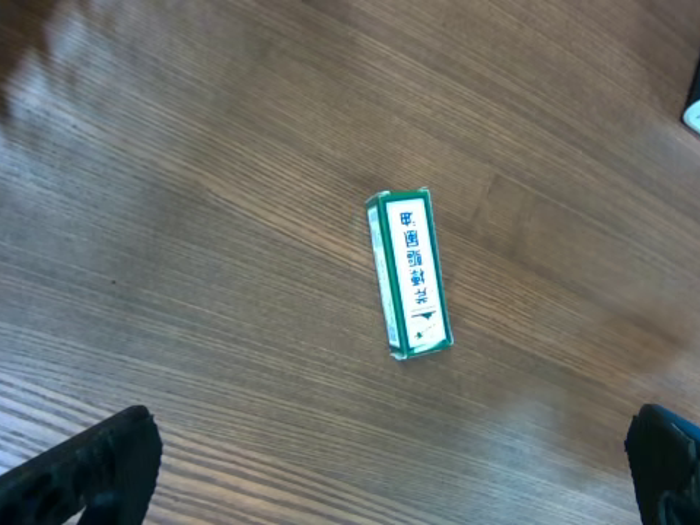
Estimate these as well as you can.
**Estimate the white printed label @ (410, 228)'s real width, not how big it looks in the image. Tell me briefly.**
The white printed label @ (410, 228) has a width of 2.3 cm.

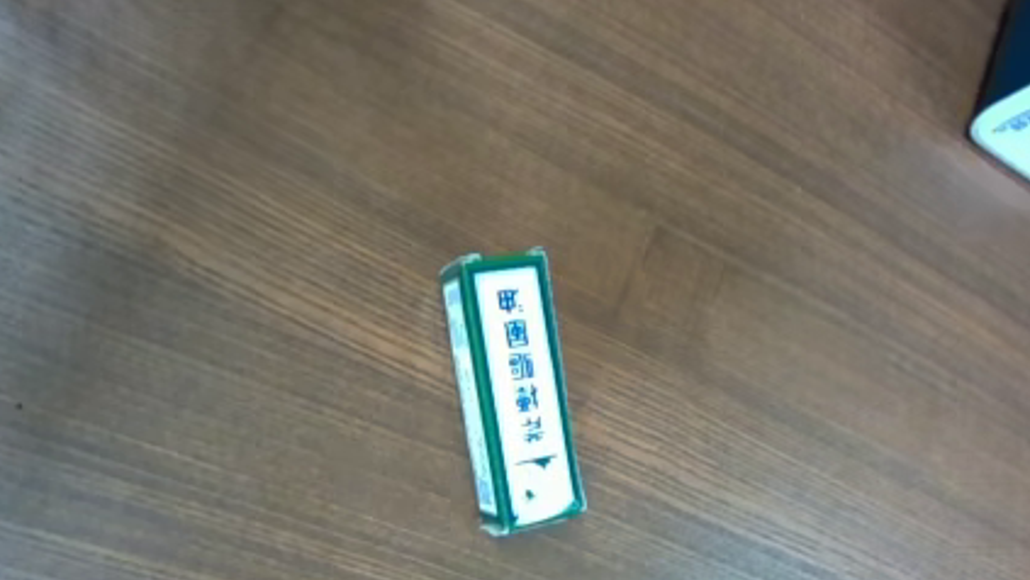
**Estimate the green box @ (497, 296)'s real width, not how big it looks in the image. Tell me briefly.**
The green box @ (497, 296) has a width of 3.6 cm.

